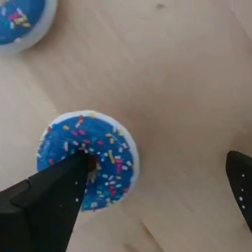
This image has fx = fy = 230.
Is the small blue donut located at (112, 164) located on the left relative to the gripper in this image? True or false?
true

